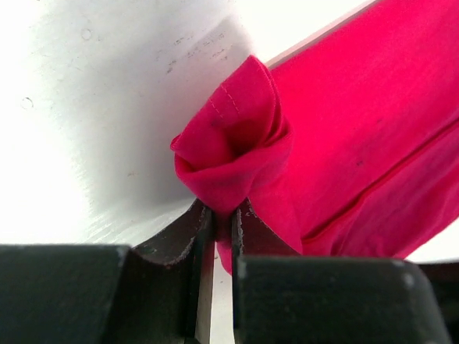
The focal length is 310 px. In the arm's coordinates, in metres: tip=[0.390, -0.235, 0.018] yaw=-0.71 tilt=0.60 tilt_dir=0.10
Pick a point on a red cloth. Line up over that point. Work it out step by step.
Red cloth: pixel (354, 145)
Going straight down, the gripper lands at: (222, 189)
Error right in the picture ≈ 0.085 m
Error up in the picture ≈ 0.008 m
Picture right, in the arm's axes = (cos(yaw), sin(yaw)) = (cos(-0.71), sin(-0.71)) = (0.758, -0.652)
Picture up, in the arm's axes = (-sin(yaw), cos(yaw)) = (0.652, 0.758)
Move = error right × picture right + error up × picture up = 0.085 × (0.758, -0.652) + 0.008 × (0.652, 0.758) = (0.070, -0.049) m
Target = tip + move = (0.390, -0.235) + (0.070, -0.049) = (0.460, -0.284) m
Distance to move = √(0.070² + (-0.049)²) = 0.085 m
Lined up to begin with (within 0.02 m)? 0.085 ≥ 0.02, so no
